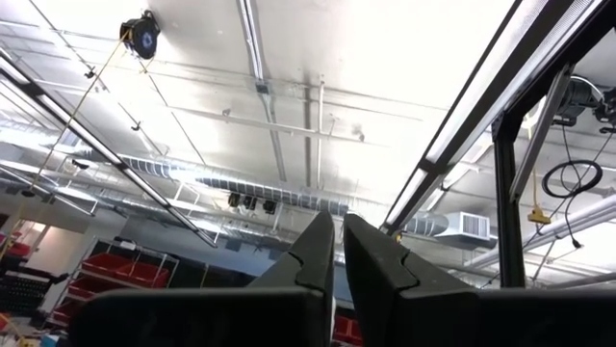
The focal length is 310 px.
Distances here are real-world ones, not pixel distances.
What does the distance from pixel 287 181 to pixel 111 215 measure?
374.4 cm

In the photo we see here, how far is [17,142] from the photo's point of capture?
438.0 centimetres

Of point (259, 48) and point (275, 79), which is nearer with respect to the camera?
point (259, 48)

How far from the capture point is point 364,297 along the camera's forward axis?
0.081 metres

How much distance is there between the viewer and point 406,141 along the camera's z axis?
9.695 ft

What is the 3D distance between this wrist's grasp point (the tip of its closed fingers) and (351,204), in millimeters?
3720

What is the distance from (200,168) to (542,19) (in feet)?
12.285

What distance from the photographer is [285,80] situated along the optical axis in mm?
2700

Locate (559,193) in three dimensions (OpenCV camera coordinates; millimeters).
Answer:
(1860, 127, 2296)

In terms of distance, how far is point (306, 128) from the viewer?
10.503ft

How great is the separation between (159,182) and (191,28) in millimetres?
3140

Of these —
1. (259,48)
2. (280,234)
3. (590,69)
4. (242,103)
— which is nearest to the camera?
(590,69)

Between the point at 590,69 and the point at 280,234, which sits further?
the point at 280,234

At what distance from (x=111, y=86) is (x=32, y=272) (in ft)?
6.607

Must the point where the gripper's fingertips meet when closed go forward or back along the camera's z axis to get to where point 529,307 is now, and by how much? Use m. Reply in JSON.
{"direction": "back", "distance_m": 0.075}

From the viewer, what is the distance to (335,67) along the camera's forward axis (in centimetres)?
244.1

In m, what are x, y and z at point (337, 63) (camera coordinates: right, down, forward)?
(0.208, -0.867, 2.388)

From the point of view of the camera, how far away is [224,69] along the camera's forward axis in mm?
2778

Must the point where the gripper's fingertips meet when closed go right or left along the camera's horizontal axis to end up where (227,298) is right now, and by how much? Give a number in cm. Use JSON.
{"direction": "left", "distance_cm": 1.9}

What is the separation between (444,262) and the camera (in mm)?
4744

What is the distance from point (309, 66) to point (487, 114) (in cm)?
146.2

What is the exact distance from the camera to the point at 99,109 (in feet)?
12.765

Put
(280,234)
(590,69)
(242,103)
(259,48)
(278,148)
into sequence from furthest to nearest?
(280,234), (278,148), (242,103), (259,48), (590,69)

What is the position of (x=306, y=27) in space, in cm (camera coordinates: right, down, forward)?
(-2.6, -105.0, 219.4)

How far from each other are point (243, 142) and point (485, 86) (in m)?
2.849

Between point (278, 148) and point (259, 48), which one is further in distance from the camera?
point (278, 148)

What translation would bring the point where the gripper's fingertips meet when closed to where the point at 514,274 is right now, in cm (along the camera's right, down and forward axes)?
(41.0, 18.2, 52.5)
